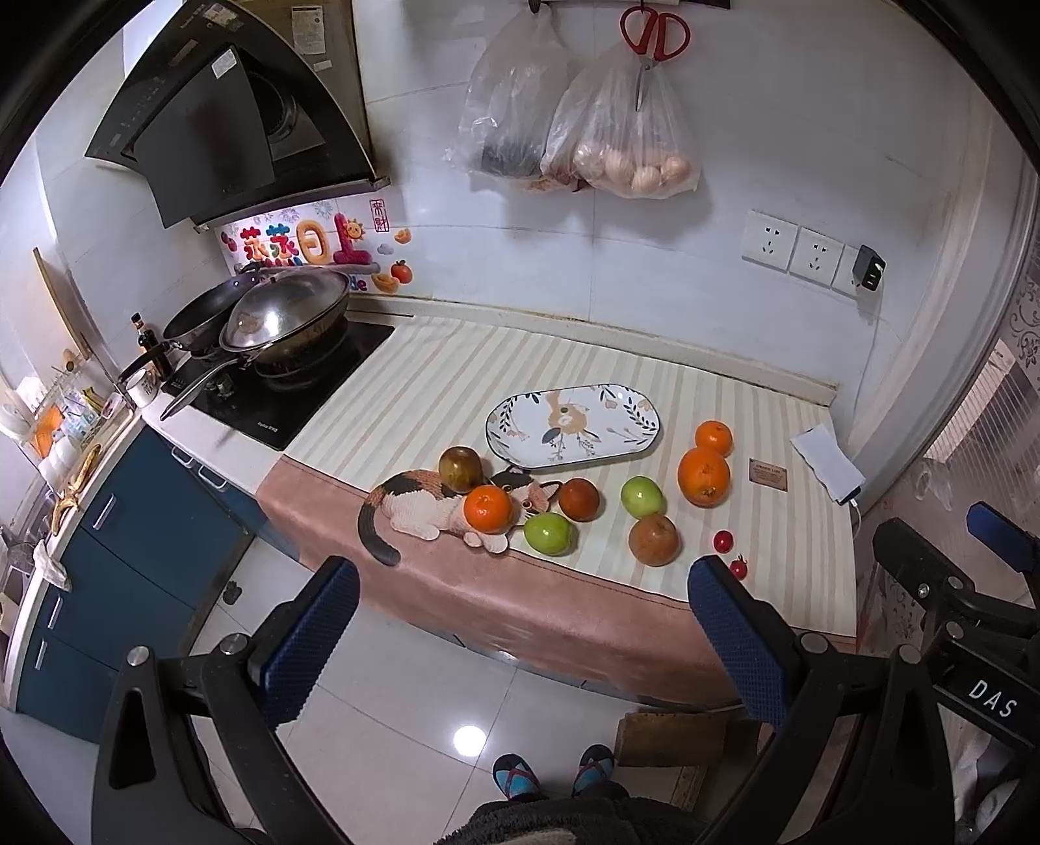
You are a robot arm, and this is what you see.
how long is the oval floral plate located at (561, 426) actually, not in the image
Measure in cm. Approx. 27.8 centimetres.
How distant is the oval floral plate located at (561, 426) from the green fruit located at (546, 532) in cm? Approx. 21.1 centimetres.
Looking at the picture, what's the actual width of the green fruit located at (546, 532) in cm? Approx. 5.9 centimetres.
Estimate the distance between the camera and the green fruit located at (546, 532). Measure in cm. Approx. 48.2 centimetres.
Estimate the camera's range to the big orange located at (702, 467). Measure in cm. Approx. 50.3 centimetres.
Let me know the depth of the oval floral plate located at (561, 426). Measure in cm. Approx. 64.1 centimetres.
